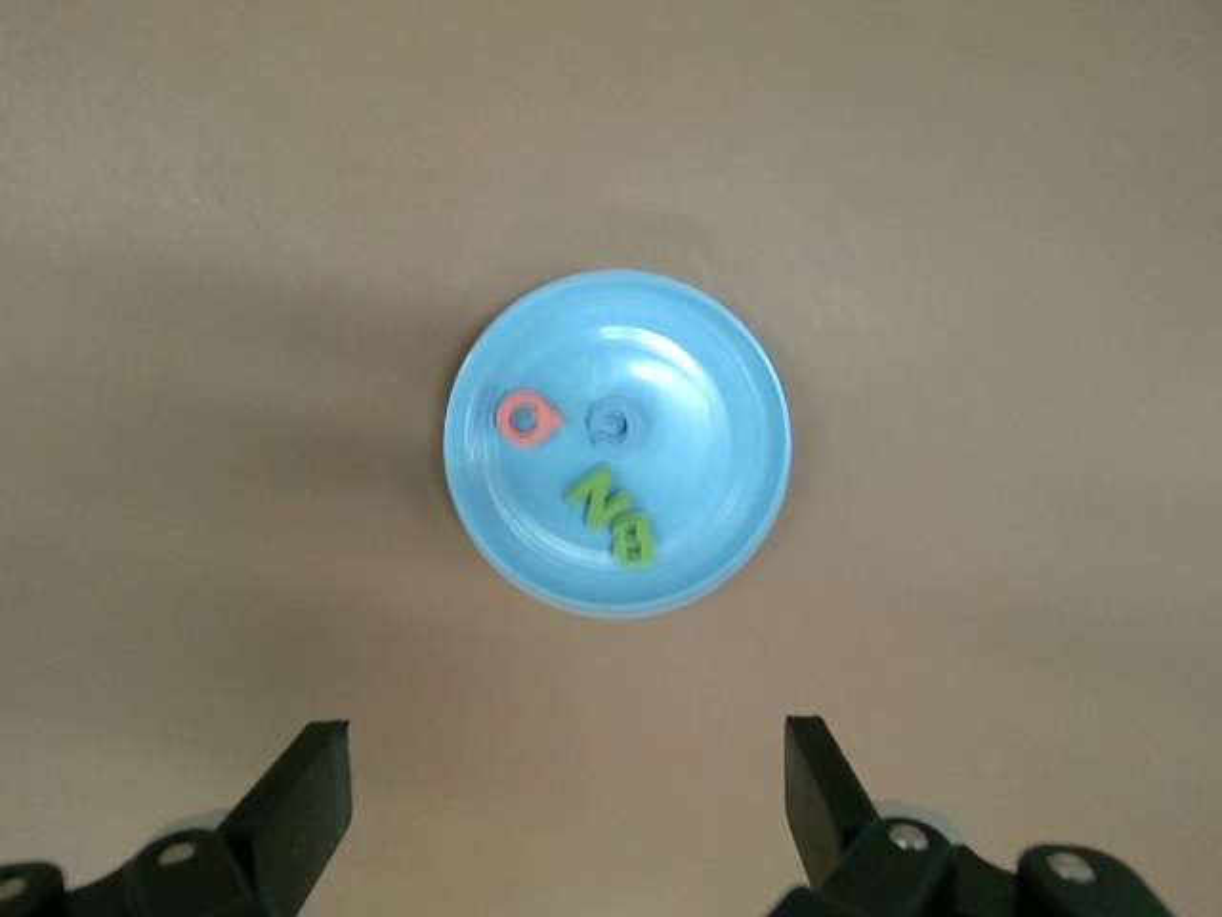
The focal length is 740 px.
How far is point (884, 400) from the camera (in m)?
0.443
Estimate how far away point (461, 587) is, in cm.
46.1
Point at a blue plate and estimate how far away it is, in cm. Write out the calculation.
Position in the image: (621, 444)
Edges: (445, 444), (791, 444)
Apparent span = 791 - 445 = 346 px
Physical span: about 19.7 cm
Depth = focal length * physical span / apparent span = 740 * 19.7 / 346 = 42.1 cm
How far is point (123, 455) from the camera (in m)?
0.441
